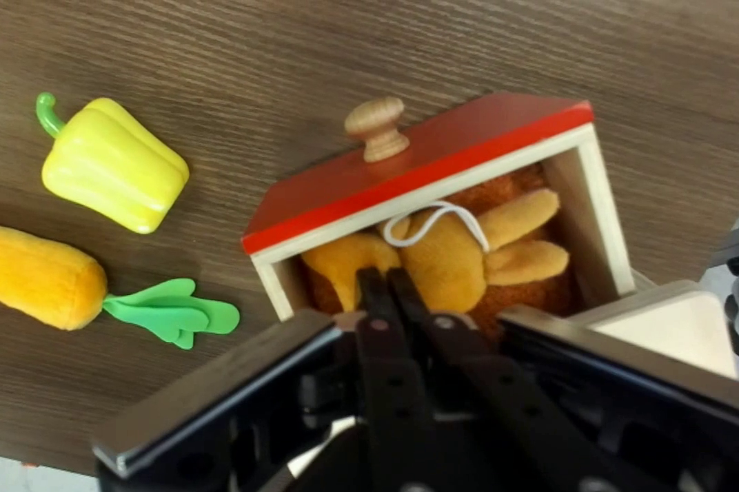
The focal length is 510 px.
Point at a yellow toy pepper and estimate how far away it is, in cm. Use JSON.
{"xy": [116, 165], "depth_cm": 23.2}
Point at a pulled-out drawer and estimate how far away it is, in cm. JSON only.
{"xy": [433, 154], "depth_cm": 17.2}
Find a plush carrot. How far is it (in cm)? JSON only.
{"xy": [14, 269], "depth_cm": 25.9}
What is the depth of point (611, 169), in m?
0.252
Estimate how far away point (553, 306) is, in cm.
19.4
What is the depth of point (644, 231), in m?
0.263
